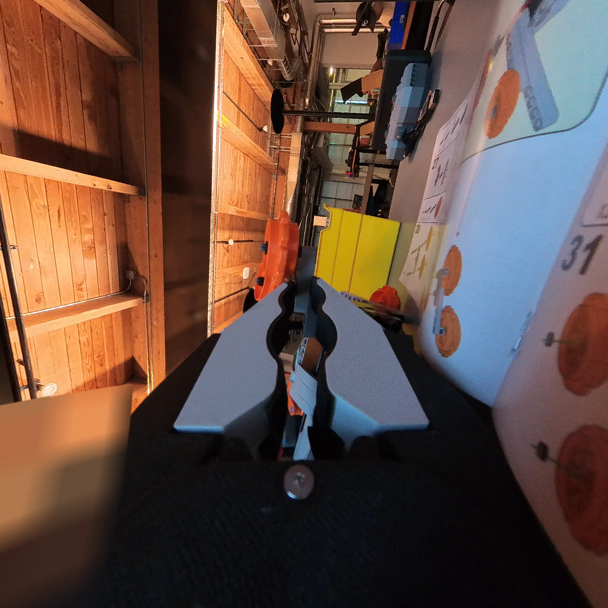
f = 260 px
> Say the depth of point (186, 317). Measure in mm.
around 3582 mm
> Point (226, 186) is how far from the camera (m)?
around 4.954 m
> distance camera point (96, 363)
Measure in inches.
around 118.5 in
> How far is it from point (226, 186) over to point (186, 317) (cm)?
around 282.2 cm
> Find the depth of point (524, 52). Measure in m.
around 0.067 m
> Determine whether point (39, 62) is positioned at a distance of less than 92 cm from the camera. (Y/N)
N
